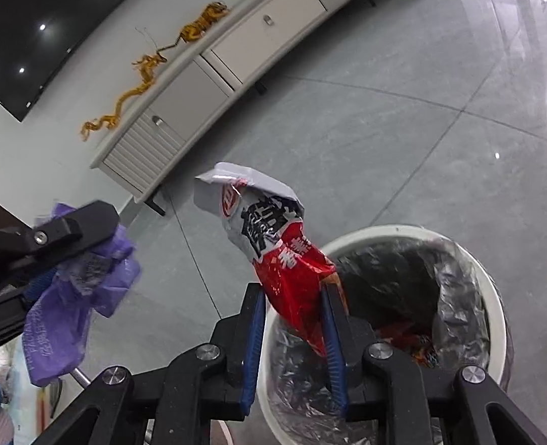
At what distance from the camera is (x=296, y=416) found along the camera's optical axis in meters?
0.247

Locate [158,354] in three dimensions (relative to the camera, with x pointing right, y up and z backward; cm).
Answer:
(-36.0, -40.8, -85.4)

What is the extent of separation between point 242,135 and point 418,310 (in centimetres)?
110.0

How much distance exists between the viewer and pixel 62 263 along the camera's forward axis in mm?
120

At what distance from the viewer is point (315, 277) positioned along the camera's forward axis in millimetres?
118

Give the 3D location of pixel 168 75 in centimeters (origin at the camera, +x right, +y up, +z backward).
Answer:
(-42.3, 58.0, -108.6)

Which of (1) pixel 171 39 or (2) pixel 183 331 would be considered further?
(1) pixel 171 39

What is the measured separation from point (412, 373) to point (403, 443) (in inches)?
0.92

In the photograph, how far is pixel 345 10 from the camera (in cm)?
144.4

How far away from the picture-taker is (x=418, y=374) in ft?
0.218

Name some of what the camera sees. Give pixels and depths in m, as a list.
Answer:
- purple bag (58, 327): 0.121 m
- bin (396, 232): 0.294 m

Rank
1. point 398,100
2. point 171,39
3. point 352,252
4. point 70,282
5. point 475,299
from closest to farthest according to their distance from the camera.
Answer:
point 70,282 → point 475,299 → point 352,252 → point 398,100 → point 171,39

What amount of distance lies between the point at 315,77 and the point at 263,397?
3.935 feet

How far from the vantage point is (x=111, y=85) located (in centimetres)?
122.8

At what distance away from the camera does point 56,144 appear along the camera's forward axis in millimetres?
1227

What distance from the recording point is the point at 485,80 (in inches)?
24.83

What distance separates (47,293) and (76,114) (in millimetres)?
1478

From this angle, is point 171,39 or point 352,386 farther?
point 171,39
